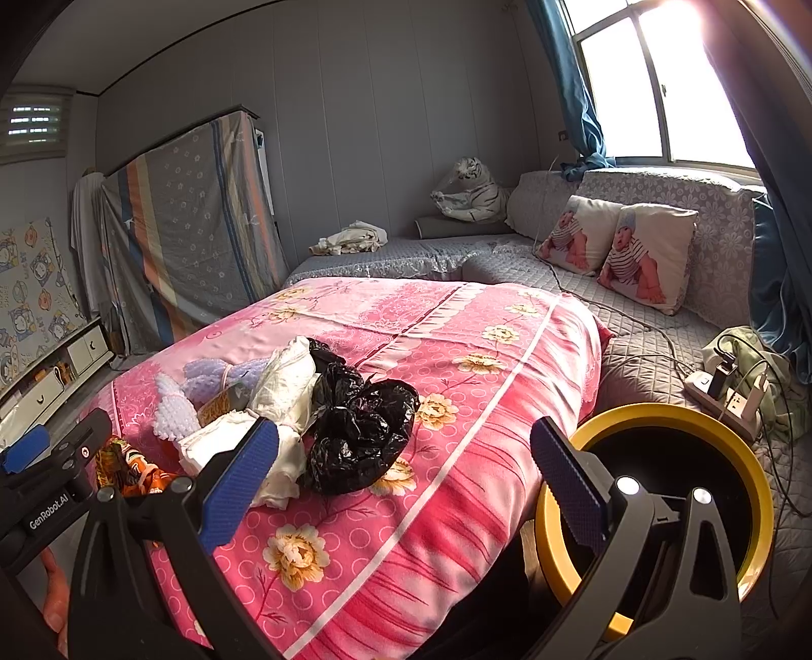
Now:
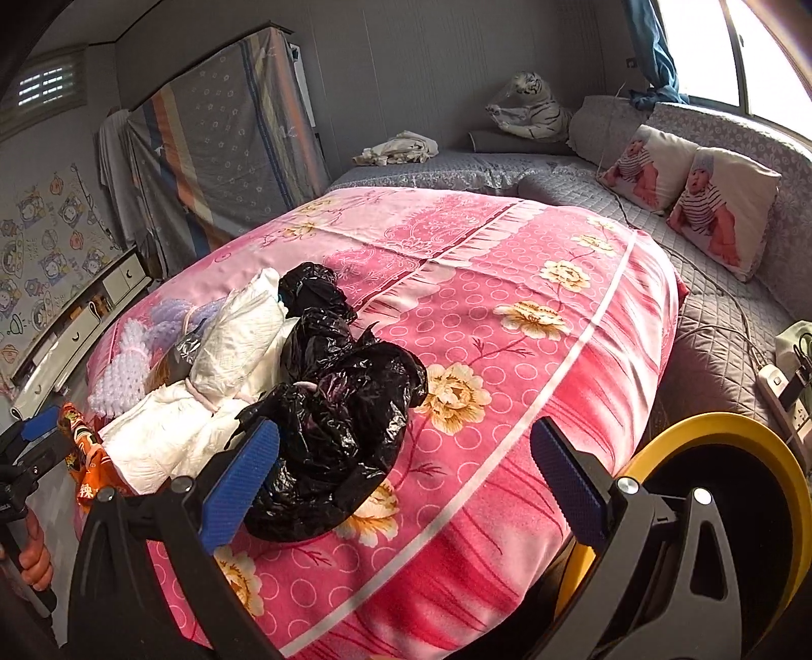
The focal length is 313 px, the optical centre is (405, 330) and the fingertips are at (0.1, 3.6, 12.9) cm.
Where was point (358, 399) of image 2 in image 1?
[381, 406]
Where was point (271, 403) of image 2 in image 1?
[326, 414]
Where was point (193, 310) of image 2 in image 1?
[229, 367]
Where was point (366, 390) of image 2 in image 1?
[384, 404]
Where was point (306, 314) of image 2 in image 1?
[332, 366]
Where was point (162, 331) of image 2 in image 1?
[201, 382]
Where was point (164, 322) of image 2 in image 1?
[202, 375]
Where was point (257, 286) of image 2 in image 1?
[296, 347]
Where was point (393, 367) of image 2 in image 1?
[399, 389]
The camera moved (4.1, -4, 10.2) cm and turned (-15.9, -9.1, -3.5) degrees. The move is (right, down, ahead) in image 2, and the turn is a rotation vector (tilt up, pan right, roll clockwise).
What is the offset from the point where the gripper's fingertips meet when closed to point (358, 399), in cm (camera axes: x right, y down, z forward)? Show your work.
Same point in image 1: (381, 406)
Lens distortion: small
Without the rotation = (381, 406) rotated by (15.9, 9.1, 3.5) degrees = (429, 318)
Parallax in y = 318 - 399 = -81 px
Pixels from centre = 318 - 330 = -12 px
Depth = (focal length × move down - pixels from centre × move ahead) / parallax = (313 × (-4) - (-12) × 10.2) / (-81) = (-1252 - (-122.4)) / (-81) = -1129.6 / (-81) = 13.9 cm
Right of the camera = (x - centre x) × depth / focal length = (358 - 405) × 13.9 / 313 = -2.1 cm
Down from the camera = (y - centre y) × depth / focal length = (399 - 330) × 13.9 / 313 = 3.1 cm
Offset = (right, down, depth) - fingertips = (-2.1, 3.1, 13.9) - (0.1, 3.6, 12.9) = (-2.2, -0.5, 1.0) cm
Is that point where the fingertips would close? maybe
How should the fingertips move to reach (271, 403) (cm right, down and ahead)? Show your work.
Same point in image 1: (326, 414)
Lens distortion: small
Without the rotation = (326, 414) rotated by (15.9, 9.1, 3.5) degrees = (377, 321)
Parallax in x = 377 - 271 = 106 px
Pixels from centre = 377 - 405 = -28 px
Depth = (focal length × move right - pixels from centre × move ahead) / parallax = (313 × 4.1 - (-28) × 10.2) / 106 = (1283.3 - (-285.6)) / 106 = 1568.9 / 106 = 14.8 cm
Right of the camera ≈ -7.0 cm
Down from the camera ≈ 3.8 cm
Offset = (right, down, depth) - fingertips = (-7.0, 3.8, 14.8) - (0.1, 3.6, 12.9) = (-7.1, 0.2, 1.9) cm
Is that point where the fingertips would close? no
